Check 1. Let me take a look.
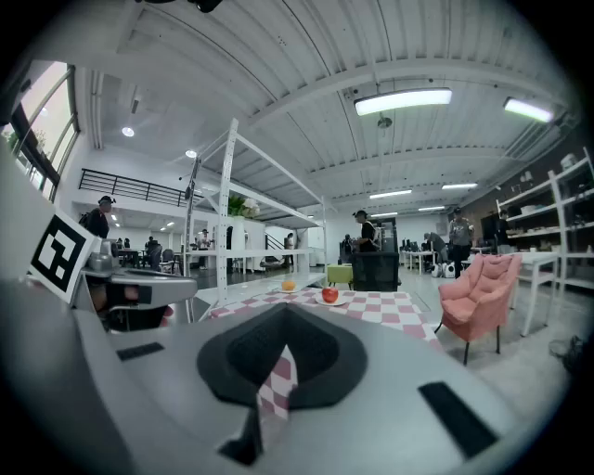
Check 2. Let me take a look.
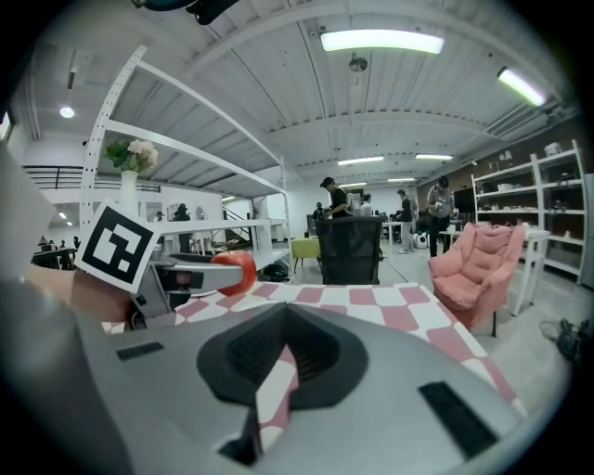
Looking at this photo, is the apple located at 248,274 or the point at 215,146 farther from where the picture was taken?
point at 215,146
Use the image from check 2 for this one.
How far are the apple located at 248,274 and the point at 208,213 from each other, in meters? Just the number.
4.31
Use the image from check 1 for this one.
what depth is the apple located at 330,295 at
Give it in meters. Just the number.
0.60
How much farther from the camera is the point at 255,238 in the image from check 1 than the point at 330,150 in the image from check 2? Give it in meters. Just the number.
1.29
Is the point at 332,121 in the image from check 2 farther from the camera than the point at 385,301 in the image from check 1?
yep
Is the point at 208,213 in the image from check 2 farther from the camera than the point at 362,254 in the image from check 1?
yep
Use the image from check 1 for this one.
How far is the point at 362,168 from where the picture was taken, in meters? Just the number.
2.55
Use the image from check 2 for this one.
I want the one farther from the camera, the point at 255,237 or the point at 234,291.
point at 255,237
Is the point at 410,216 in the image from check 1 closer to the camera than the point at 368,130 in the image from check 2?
nope
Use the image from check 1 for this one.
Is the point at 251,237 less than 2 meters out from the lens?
nope
